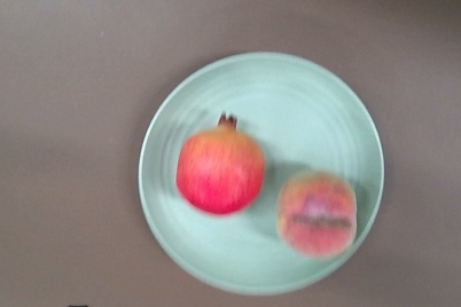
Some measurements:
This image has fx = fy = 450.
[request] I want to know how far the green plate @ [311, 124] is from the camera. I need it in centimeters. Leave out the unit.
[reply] 42.3
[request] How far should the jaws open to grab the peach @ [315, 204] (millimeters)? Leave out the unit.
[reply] 66
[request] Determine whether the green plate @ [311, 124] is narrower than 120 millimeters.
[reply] no
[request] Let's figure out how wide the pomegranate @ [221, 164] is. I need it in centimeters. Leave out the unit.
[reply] 7.6
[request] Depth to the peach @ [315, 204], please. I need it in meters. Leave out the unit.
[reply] 0.374
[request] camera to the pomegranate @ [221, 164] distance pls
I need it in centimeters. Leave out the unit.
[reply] 35.9
